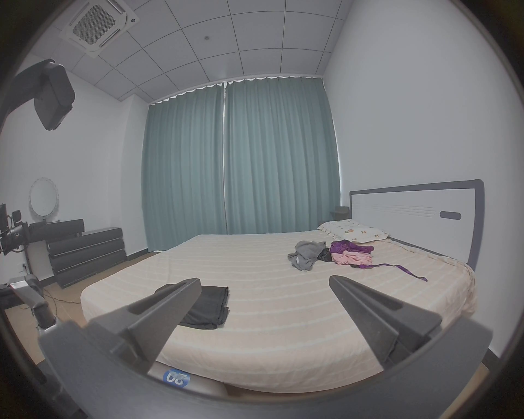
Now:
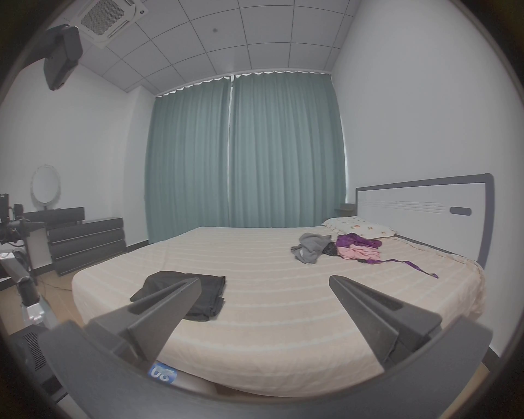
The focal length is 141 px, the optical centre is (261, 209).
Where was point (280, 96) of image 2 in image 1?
[273, 102]
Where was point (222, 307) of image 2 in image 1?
[228, 316]
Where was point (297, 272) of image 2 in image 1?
[294, 279]
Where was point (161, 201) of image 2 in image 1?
[159, 210]
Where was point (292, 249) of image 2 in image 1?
[289, 256]
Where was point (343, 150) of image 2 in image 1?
[336, 154]
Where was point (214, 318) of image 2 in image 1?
[221, 326]
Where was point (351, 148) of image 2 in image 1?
[344, 152]
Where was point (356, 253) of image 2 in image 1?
[349, 258]
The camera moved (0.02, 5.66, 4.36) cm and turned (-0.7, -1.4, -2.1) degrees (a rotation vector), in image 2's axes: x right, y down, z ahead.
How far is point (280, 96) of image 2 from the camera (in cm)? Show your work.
Match in image 1: (273, 102)
Lens distortion: too large to triangulate
Depth by eye ≈ 178.2 cm
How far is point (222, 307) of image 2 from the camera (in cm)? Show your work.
Match in image 1: (228, 316)
Lens distortion: too large to triangulate
Depth by eye ≈ 36.8 cm
